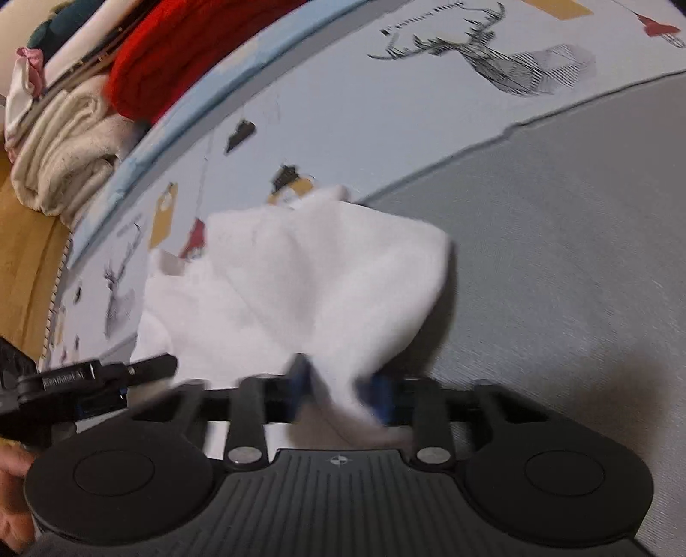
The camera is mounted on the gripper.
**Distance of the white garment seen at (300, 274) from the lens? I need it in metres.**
0.175 m

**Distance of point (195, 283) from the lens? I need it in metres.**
0.221 m

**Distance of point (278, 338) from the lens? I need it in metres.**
0.169 m

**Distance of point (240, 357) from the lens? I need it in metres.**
0.177 m

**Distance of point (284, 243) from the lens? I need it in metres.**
0.182 m

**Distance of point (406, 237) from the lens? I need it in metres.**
0.163 m

